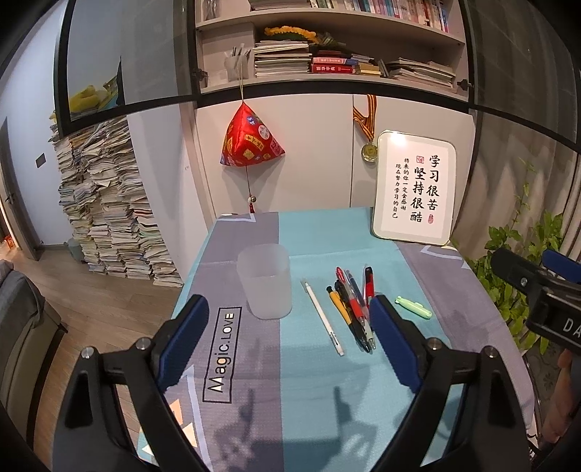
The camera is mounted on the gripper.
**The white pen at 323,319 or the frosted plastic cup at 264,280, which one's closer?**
the frosted plastic cup

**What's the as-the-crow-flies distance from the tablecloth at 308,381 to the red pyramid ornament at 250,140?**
563 mm

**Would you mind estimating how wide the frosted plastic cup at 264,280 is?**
67 mm

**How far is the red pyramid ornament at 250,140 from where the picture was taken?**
557 mm

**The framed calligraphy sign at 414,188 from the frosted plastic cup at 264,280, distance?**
378 mm

